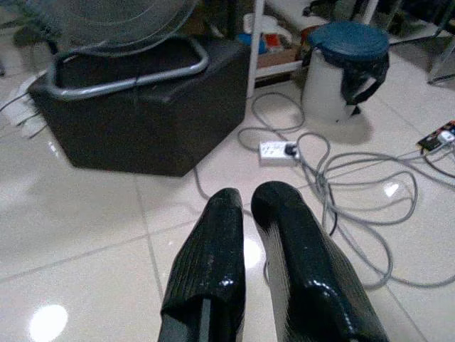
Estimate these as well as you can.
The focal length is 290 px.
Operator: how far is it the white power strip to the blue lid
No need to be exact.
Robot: about 43 centimeters
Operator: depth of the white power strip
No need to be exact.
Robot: about 102 centimeters
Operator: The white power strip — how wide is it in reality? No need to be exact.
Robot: about 9 centimeters
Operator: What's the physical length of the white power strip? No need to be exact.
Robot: about 14 centimeters
